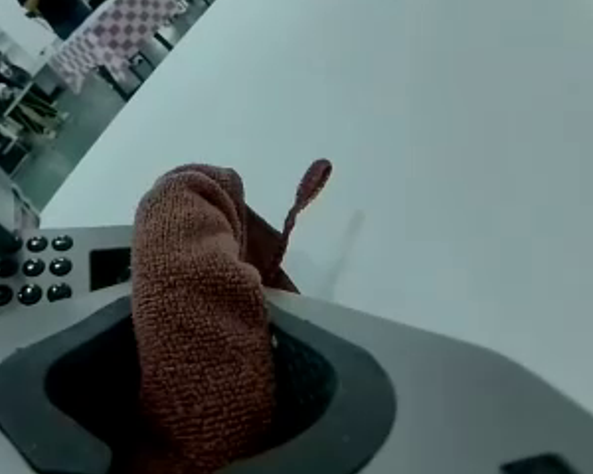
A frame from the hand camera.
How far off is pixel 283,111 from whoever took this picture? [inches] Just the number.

8.7

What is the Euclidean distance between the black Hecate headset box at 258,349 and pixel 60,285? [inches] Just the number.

Not in view

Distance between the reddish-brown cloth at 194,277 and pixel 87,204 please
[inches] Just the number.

10.6

